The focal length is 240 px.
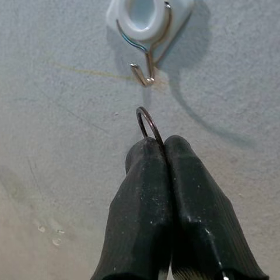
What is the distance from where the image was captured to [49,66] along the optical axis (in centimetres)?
18.7

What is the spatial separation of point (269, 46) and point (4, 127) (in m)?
0.255

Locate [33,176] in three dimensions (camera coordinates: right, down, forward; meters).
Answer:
(-0.116, 0.040, 0.263)

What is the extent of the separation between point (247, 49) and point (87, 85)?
0.110 metres

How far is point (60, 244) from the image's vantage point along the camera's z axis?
0.951ft

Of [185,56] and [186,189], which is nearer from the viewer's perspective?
[186,189]

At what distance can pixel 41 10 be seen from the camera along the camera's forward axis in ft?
0.559

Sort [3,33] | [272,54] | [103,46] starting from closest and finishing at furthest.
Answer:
1. [272,54]
2. [103,46]
3. [3,33]

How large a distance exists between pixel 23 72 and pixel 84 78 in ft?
0.232

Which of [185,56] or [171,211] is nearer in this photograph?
[171,211]

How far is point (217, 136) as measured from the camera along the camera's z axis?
0.450ft

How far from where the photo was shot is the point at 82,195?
0.747ft

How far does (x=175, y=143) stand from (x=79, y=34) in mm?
112

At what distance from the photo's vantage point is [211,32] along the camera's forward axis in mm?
117

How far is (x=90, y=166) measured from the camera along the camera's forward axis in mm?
207

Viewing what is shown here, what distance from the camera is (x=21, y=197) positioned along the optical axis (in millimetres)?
298

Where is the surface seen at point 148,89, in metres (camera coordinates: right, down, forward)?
(0.005, -0.032, 0.149)
